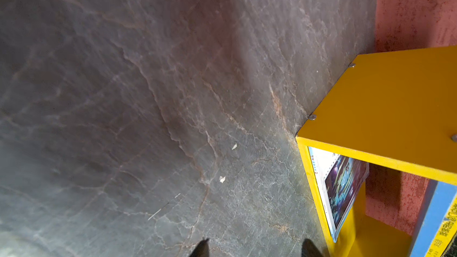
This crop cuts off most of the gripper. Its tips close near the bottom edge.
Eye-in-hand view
fingertip plane to the white magazine at (342,190) = 8 inches
the white magazine at (342,190) L/R of the fingertips = right
